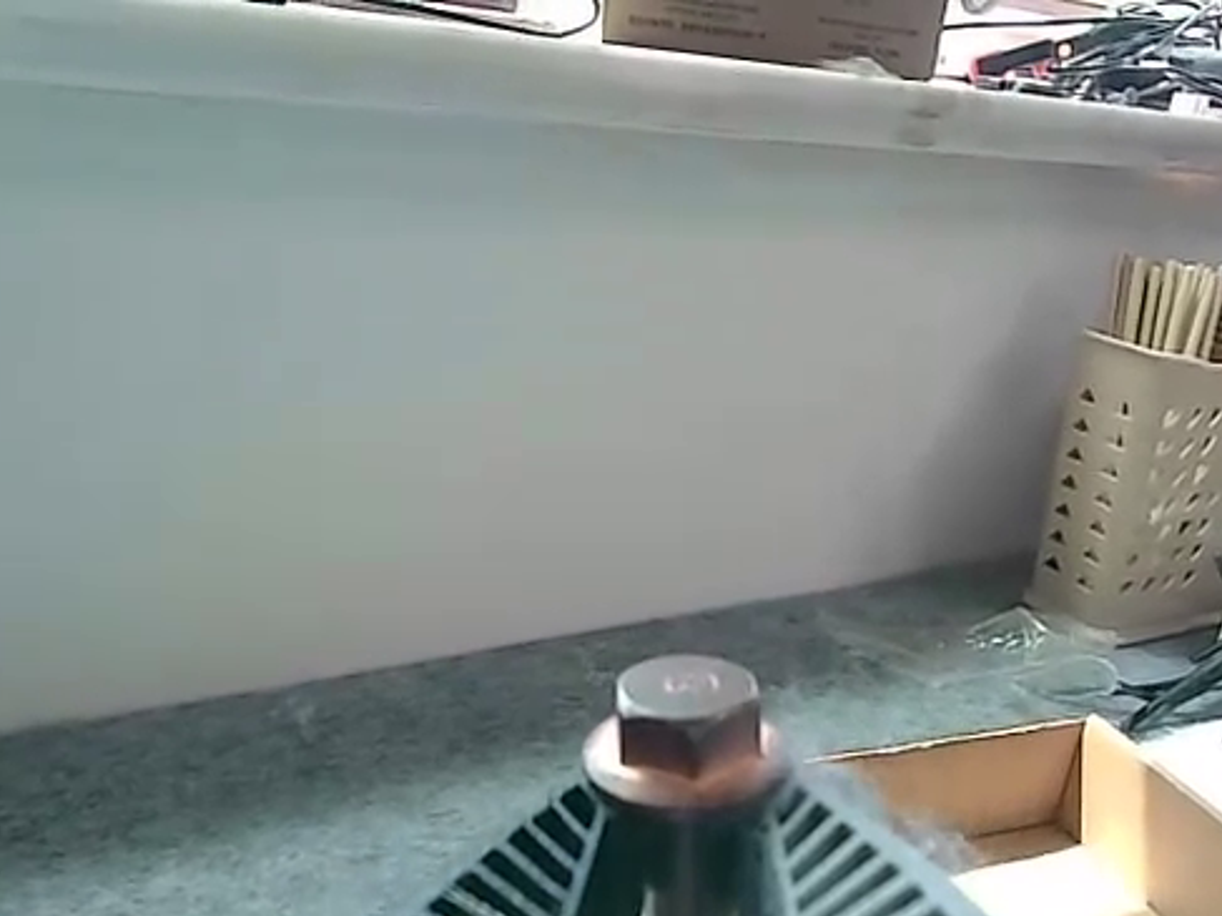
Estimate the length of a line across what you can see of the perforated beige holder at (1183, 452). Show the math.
Real span: about 15.0 cm
Opposite edges: (1136, 637), (1209, 366)
Apparent span = sqrt((1209 - 1136)^2 + (637 - 366)^2) = 281 px
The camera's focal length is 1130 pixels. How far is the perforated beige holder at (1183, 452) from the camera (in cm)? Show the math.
Depth = focal length * real span / apparent span = 1130 * 15.0 / 281 = 60.3 cm
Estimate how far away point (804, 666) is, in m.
0.563
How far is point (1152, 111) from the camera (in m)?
0.608
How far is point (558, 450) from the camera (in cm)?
52.7
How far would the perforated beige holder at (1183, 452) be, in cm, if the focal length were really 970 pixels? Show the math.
Depth = focal length * real span / apparent span = 970 * 15.0 / 281 = 51.8 cm
